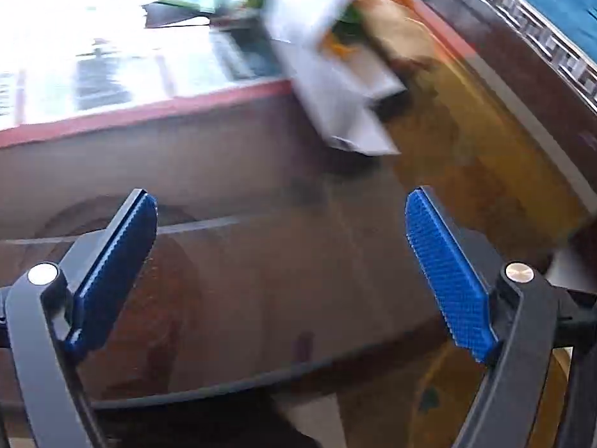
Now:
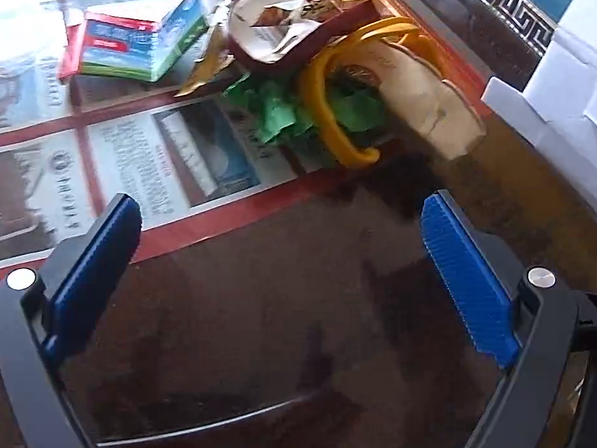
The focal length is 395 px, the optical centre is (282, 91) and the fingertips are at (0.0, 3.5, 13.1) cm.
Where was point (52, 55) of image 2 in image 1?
out of view
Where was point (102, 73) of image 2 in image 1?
[174, 3]
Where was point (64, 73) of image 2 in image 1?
[146, 2]
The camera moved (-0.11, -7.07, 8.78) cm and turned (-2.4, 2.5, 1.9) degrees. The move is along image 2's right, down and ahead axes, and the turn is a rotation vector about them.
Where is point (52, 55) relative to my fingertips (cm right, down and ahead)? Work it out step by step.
Match in image 1: out of view, so can't triangulate
Depth by eye ≈ 23.9 cm
Right of the camera ≈ -16.0 cm
Down from the camera ≈ -2.5 cm
From the fingertips = (right, down, depth) - fingertips = (-16.0, -2.5, 23.9) - (0.0, 3.5, 13.1) = (-16.0, -6.0, 10.8) cm
Between the fingers? no
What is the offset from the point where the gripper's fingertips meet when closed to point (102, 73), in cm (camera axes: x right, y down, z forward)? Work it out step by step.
Match in image 1: (174, 3)
Lens distortion: noticeable, but triangulation still works here
Without the rotation = (174, 3) rotated by (2.4, -2.5, -1.9) degrees = (151, -12)
Disparity in y = -12 - 73 = -85 px
Pixels from centre = -12 - 91 = -103 px
Depth = (focal length * move down - pixels from centre * move ahead) / disparity = (395 * (-7.07) - (-103) * 8.78) / (-85) = (-2792.65 - (-904.34)) / (-85) = -1888.31 / (-85) = 22.2 cm
Right of the camera ≈ -11.0 cm
Down from the camera ≈ -1.1 cm
From the fingertips = (right, down, depth) - fingertips = (-11.0, -1.1, 22.2) - (0.0, 3.5, 13.1) = (-11.0, -4.6, 9.1) cm
Between the fingers? no
